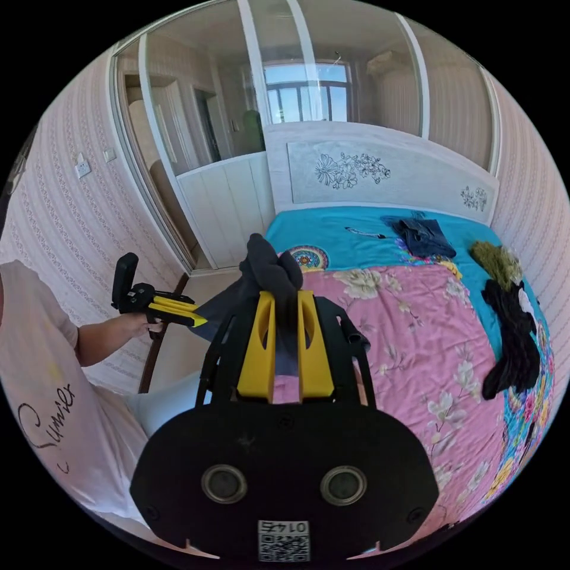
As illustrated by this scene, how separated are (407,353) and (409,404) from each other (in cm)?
14.4

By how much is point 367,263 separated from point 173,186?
1.353 metres

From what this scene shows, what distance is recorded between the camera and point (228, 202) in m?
1.062

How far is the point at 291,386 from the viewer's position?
37.9 cm

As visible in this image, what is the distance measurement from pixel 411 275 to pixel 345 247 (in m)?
0.309

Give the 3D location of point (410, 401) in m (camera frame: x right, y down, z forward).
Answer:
(0.327, 0.288, 0.297)

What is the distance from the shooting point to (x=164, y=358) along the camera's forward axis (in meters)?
1.081

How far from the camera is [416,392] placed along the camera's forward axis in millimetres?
307

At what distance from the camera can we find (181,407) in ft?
1.031

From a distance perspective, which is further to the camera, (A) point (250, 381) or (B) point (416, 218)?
(B) point (416, 218)

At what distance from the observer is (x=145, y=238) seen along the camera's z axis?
1002 mm

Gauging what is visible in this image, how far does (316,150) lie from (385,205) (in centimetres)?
52.8

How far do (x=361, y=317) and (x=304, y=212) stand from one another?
68.6 centimetres

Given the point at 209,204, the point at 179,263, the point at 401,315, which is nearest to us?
the point at 401,315

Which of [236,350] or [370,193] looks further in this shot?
[370,193]

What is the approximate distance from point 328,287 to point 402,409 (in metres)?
0.433

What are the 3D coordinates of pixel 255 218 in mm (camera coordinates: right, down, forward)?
(-217, -538, 1161)

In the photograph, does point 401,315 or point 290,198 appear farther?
point 290,198

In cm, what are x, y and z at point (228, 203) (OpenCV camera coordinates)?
(-40.4, -62.9, 106.8)

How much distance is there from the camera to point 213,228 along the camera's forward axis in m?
1.231

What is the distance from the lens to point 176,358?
1.082 metres

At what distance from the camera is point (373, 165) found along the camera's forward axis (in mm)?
688

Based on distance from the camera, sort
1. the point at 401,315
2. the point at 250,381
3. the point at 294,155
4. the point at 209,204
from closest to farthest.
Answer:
the point at 250,381 → the point at 401,315 → the point at 294,155 → the point at 209,204
